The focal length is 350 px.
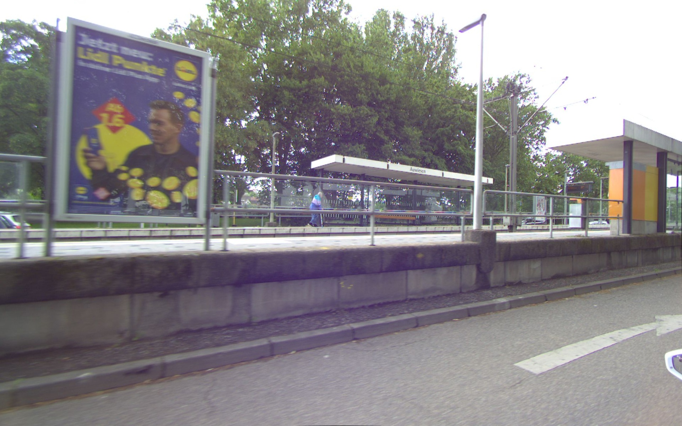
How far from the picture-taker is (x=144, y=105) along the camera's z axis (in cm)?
361

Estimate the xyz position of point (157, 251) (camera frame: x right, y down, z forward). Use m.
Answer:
(-1.92, 0.36, 3.60)

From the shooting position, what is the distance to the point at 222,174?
13.3 feet

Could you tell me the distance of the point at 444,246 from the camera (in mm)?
5609

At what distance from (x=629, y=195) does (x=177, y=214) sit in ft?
37.5

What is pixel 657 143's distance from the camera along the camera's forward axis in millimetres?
10181

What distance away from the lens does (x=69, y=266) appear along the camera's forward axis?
3.13m

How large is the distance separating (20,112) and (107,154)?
2821 centimetres

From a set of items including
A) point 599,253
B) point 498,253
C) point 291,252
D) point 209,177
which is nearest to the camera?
point 209,177

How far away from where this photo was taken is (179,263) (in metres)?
3.59

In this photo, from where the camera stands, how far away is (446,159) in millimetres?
34493

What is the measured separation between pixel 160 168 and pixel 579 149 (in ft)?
39.1

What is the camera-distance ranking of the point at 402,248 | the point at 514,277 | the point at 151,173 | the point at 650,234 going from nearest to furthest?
the point at 151,173
the point at 402,248
the point at 514,277
the point at 650,234

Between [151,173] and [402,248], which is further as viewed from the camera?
[402,248]

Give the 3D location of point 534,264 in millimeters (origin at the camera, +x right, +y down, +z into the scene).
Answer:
(3863, 954, 7074)

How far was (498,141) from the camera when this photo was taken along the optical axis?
41.7 meters

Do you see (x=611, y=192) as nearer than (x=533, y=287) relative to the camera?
No

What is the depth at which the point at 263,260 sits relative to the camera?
409 cm

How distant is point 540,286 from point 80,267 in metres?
6.93

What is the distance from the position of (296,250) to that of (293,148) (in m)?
24.6

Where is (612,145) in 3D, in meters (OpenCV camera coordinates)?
(7.95, -1.98, 10.32)

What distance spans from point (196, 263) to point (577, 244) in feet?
25.6

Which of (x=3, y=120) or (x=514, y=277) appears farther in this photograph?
(x=3, y=120)
